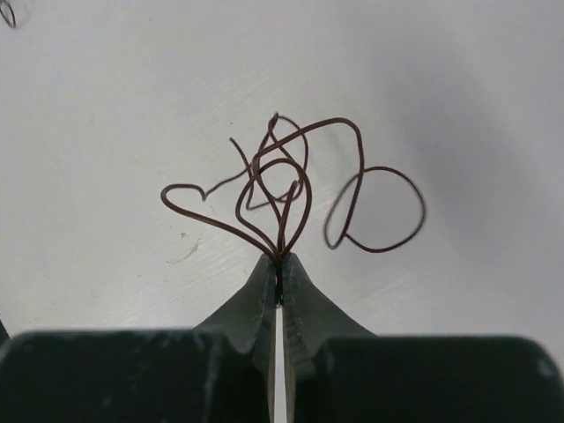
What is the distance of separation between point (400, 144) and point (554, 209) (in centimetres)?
12.0

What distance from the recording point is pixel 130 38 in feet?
1.137

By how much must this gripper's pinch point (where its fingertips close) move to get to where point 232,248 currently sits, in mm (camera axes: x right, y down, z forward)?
(-44, 14, 189)

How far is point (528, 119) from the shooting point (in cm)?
27.4

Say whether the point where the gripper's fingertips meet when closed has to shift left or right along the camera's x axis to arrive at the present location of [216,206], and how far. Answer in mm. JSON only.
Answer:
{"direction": "left", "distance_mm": 58}

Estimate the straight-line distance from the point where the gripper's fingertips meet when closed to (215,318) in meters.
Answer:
0.067

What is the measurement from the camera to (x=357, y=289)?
314 mm

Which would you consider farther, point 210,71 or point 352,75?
point 210,71

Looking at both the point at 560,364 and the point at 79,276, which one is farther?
the point at 79,276

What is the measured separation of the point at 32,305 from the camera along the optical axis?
1.303ft

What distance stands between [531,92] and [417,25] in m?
0.097

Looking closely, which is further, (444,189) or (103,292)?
(103,292)

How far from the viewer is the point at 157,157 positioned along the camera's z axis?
0.349 m

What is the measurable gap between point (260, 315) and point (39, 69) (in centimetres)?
40.4

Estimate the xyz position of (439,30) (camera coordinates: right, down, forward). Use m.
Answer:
(0.118, -0.136, 0.285)

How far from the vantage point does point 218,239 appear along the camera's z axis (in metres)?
0.340

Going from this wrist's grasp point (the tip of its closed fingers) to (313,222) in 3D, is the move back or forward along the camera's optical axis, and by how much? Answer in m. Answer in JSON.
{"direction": "forward", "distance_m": 0.169}

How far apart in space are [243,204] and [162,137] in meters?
0.098

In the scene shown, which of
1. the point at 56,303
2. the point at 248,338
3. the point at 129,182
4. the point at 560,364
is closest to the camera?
the point at 248,338

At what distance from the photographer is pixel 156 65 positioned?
342 millimetres

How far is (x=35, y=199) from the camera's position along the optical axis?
385 millimetres

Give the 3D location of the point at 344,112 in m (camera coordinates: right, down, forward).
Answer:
(0.050, -0.080, 0.306)

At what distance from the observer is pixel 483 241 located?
0.287 m

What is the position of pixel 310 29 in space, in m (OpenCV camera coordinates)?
(0.023, -0.147, 0.308)

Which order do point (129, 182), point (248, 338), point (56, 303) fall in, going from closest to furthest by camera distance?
point (248, 338) → point (129, 182) → point (56, 303)

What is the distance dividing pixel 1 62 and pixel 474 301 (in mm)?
494

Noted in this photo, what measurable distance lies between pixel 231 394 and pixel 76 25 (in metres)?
0.420
